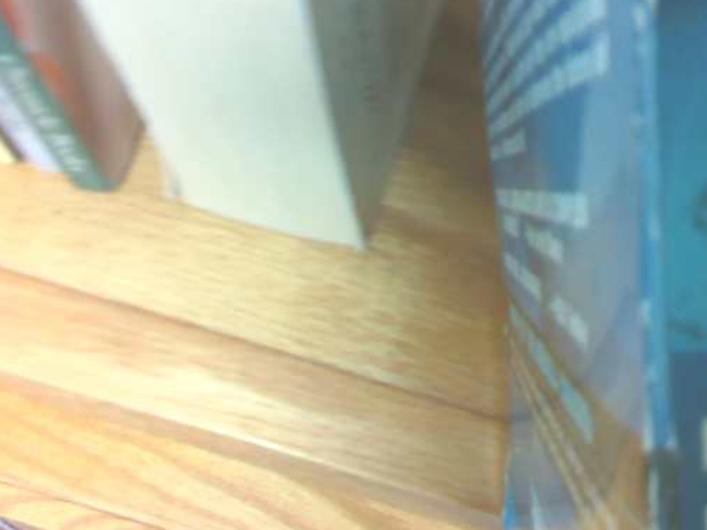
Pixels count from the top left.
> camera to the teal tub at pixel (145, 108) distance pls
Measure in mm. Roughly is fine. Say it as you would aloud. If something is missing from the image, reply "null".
null
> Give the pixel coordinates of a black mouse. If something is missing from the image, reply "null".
null
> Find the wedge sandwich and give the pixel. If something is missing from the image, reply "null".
null
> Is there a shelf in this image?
yes
